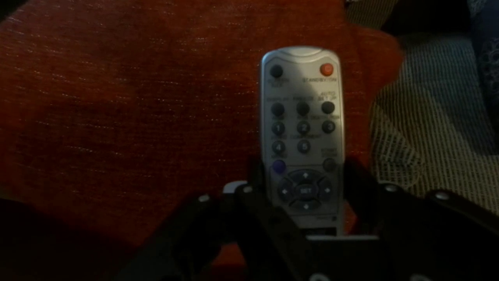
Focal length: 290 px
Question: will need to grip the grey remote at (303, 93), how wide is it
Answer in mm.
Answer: 46

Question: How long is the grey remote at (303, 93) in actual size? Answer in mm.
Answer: 102

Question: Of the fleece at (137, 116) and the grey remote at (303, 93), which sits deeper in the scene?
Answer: fleece

